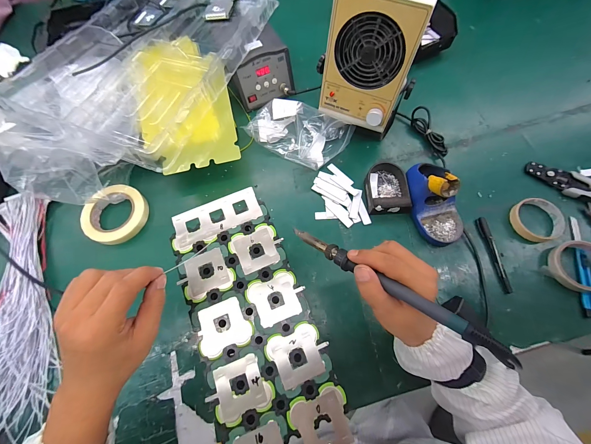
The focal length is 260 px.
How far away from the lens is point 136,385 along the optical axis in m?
0.415

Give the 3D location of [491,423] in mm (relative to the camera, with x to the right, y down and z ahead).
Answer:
(226, 233, 306)

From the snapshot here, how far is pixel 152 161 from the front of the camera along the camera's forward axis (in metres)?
0.426

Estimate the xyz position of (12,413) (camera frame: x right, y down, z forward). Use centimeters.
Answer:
(-42.4, 28.6, 39.6)

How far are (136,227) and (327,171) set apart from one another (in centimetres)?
39.1

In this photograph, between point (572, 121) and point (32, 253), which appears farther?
point (572, 121)

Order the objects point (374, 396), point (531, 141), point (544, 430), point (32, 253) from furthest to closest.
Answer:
point (531, 141)
point (32, 253)
point (374, 396)
point (544, 430)

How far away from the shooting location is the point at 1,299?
0.454 metres

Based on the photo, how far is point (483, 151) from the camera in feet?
1.799

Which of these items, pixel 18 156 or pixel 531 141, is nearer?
pixel 18 156

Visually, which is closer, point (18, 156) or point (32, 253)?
point (18, 156)

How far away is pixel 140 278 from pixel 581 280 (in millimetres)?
672

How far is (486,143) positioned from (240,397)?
639mm

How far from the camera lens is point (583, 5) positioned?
2.017ft

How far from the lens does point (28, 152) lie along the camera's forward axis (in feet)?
1.472

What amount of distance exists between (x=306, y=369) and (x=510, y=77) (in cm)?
82.9

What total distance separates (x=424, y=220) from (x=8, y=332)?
2.423 feet

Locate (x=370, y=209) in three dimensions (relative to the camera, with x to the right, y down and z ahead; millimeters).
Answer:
(143, -24, 503)

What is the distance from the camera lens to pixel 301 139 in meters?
0.541

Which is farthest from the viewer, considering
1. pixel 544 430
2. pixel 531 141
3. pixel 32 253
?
pixel 531 141

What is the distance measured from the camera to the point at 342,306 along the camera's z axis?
45.2cm

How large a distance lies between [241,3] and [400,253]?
2.121 feet

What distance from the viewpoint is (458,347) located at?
0.290 metres
